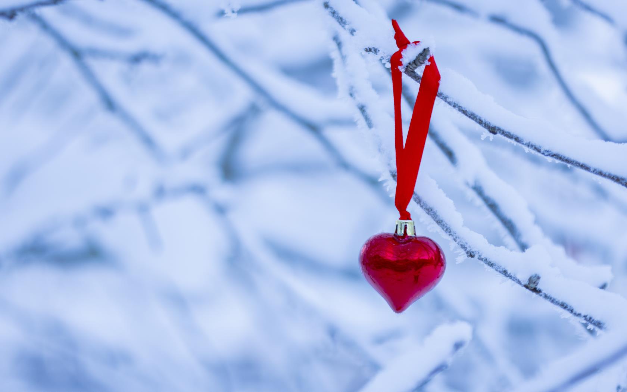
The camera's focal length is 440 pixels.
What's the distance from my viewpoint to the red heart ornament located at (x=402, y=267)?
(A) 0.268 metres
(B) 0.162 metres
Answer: A
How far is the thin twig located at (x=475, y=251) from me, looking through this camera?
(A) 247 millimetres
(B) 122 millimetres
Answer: A
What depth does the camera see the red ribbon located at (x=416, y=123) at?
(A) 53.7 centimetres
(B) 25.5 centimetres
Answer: B
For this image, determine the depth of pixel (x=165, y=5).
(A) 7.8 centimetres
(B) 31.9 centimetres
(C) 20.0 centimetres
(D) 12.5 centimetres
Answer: B
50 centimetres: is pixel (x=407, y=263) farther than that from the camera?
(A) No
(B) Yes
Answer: A
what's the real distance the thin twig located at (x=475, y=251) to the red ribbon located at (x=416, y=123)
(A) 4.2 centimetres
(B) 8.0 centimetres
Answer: B
